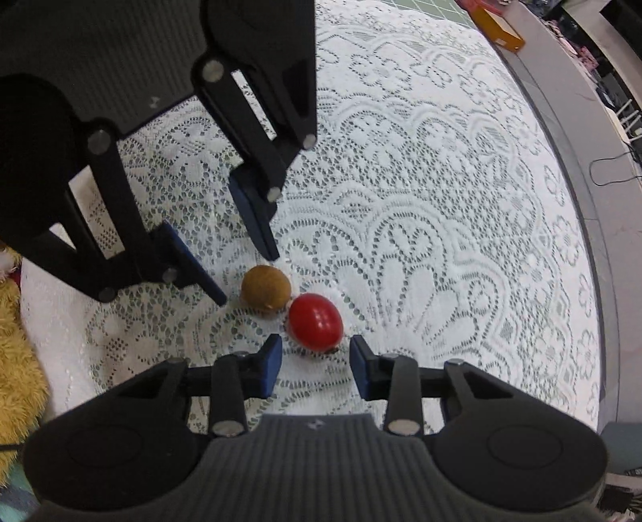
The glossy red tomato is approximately 0.03 m in width.
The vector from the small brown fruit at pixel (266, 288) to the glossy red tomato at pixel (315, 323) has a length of 0.03 m.
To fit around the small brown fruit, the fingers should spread 0.03 m.
